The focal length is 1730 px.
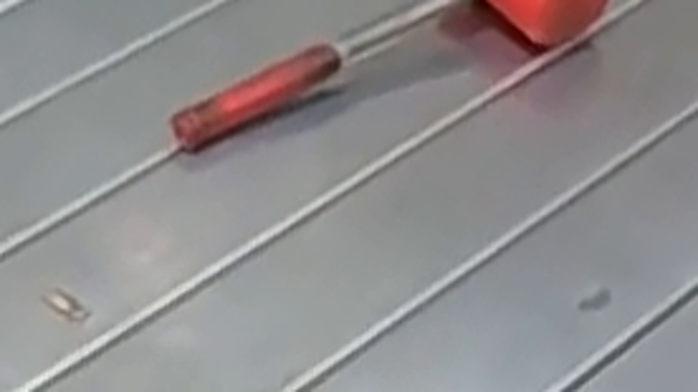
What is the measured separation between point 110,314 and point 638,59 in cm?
42.7

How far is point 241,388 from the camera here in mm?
1000

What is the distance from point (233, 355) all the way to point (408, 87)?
287 millimetres

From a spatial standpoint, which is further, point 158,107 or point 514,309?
point 158,107

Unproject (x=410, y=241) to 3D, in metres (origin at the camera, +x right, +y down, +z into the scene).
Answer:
(0.040, 0.029, 1.102)

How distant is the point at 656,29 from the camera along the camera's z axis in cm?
124.7

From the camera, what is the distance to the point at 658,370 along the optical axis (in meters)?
1.008

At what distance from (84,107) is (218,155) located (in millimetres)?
102

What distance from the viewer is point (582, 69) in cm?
124.6

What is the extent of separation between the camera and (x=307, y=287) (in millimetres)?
1052

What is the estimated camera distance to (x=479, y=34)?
1251 mm

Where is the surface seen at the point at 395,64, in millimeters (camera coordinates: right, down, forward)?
(33, -94, 1225)

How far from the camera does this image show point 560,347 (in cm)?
102.6

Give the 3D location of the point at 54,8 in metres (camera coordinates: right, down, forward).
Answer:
(-0.219, -0.139, 1.284)

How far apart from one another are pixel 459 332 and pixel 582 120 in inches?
9.81

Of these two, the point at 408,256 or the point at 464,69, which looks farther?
the point at 464,69

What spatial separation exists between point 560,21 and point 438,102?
0.103 metres

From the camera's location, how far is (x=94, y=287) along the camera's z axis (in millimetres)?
1092

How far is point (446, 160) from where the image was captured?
115.7cm

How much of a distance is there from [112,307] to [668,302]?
0.343 metres

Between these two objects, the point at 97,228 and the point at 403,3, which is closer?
the point at 97,228
